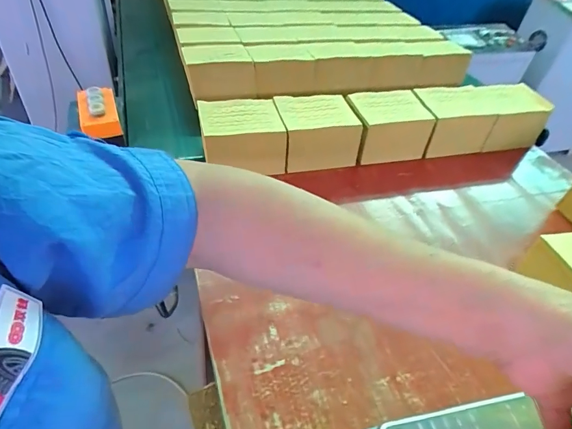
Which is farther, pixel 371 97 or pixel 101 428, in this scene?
pixel 371 97

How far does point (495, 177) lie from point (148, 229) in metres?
0.941

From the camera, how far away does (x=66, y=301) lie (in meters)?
0.243

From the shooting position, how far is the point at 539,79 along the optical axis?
7.233ft

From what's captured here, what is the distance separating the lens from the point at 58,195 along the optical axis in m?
0.192

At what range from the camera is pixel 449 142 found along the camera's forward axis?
0.907 meters

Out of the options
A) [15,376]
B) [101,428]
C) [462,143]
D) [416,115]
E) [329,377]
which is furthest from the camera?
[462,143]

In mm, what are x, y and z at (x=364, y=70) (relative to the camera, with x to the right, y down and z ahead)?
(210, -385, 1034)

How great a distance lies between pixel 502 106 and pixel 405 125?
30.1 cm

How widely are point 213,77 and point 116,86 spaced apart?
0.304m

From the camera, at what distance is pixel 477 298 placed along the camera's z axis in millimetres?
225

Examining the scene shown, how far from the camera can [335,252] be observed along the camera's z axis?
24.8cm

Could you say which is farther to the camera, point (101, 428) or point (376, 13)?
point (376, 13)

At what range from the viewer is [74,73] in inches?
42.81

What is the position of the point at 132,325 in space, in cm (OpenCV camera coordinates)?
(-57.0, 41.5, 140.0)

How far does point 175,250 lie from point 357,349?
37.2cm

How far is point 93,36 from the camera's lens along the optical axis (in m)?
1.040

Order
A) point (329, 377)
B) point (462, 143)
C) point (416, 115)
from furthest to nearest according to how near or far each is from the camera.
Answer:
point (462, 143) > point (416, 115) > point (329, 377)

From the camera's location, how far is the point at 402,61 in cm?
107.0

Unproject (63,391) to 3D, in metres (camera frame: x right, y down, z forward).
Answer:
(-0.120, 0.095, 0.201)

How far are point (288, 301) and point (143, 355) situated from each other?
1042mm

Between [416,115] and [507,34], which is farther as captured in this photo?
[507,34]

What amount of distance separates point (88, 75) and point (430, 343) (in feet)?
3.721
